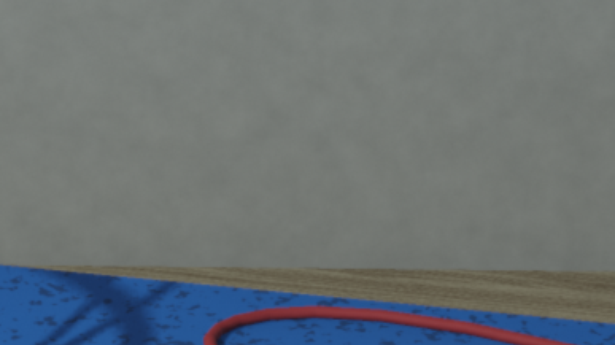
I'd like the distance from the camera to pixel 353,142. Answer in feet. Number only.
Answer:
9
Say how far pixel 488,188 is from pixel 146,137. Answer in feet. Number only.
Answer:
2
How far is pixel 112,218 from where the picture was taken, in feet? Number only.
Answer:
9
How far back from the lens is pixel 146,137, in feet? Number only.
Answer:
9
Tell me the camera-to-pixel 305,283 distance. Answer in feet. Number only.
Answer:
9
